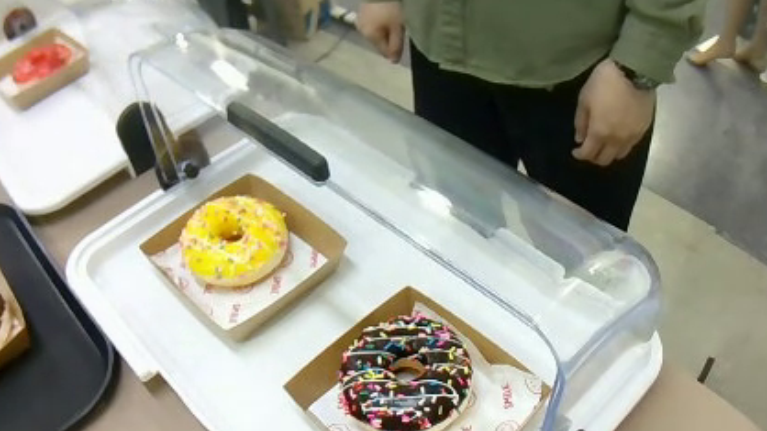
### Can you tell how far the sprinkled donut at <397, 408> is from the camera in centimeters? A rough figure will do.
44 cm

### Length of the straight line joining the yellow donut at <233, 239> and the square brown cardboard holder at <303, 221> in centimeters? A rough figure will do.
6 cm

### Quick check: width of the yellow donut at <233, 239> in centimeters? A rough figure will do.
9 cm

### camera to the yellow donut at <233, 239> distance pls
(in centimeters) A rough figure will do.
58 cm

